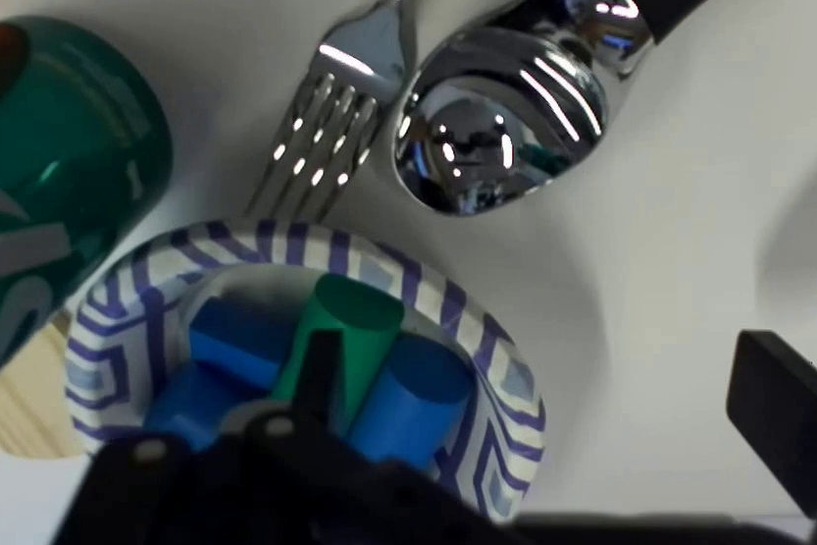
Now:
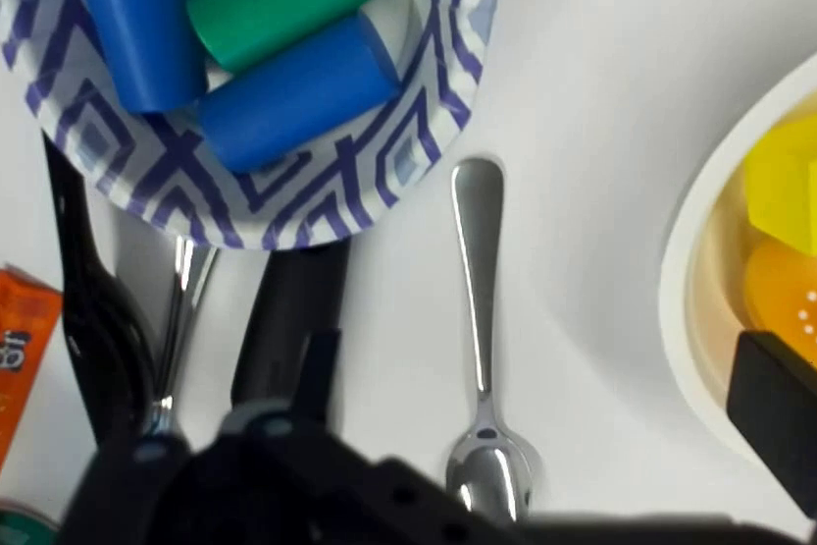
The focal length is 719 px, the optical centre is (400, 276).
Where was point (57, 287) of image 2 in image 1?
out of view
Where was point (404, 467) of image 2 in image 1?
on the gripper
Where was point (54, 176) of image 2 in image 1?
out of view
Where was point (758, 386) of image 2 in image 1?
on the gripper
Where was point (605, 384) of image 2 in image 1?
out of view
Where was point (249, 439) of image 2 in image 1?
on the gripper
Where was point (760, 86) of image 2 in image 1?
out of view
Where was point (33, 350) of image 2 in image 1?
out of view
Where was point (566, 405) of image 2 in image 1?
out of view
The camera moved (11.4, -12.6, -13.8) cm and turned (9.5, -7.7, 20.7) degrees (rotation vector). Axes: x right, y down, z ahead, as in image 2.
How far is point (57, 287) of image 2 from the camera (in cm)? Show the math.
In image 1: out of view, so can't triangulate
Estimated depth ≈ 30.1 cm
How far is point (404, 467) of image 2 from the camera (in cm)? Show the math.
In image 1: it moves with the camera, so can't triangulate
Estimated depth ≈ 9.8 cm
